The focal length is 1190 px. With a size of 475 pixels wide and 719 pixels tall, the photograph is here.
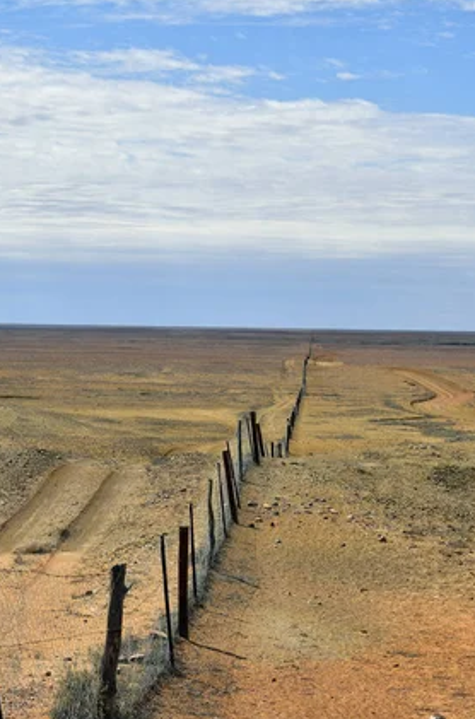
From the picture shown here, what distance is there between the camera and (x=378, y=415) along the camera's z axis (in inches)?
2199

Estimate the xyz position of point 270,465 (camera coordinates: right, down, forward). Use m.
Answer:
(0.87, 2.77, 31.00)

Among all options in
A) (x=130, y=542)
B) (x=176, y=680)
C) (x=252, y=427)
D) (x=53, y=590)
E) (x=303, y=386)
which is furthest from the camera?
(x=303, y=386)

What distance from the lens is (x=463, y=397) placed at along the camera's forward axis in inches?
2826

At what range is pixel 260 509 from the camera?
2464cm

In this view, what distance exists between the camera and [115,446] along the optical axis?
3926cm

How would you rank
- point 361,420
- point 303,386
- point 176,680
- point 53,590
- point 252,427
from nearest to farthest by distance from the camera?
1. point 176,680
2. point 53,590
3. point 252,427
4. point 361,420
5. point 303,386

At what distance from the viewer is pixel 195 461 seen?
1268 inches

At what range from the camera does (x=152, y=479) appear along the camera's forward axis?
29.8 metres

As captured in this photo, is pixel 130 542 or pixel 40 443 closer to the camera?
pixel 130 542

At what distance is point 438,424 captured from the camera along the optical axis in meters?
51.3

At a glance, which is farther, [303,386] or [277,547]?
[303,386]

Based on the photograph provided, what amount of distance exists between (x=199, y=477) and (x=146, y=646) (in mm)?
14791

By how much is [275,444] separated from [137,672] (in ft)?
82.5

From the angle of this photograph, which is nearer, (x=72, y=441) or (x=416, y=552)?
(x=416, y=552)

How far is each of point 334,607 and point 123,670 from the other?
18.3 feet

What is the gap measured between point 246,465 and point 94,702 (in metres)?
20.1

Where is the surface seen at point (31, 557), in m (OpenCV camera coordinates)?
(-3.83, 3.69, 22.01)

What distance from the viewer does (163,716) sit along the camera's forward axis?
11901 millimetres

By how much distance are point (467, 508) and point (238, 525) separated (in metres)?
6.08

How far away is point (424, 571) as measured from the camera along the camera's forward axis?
20.7 metres

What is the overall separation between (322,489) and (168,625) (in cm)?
1354

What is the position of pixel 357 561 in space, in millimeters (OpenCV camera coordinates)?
(2139, 3584, 21091)
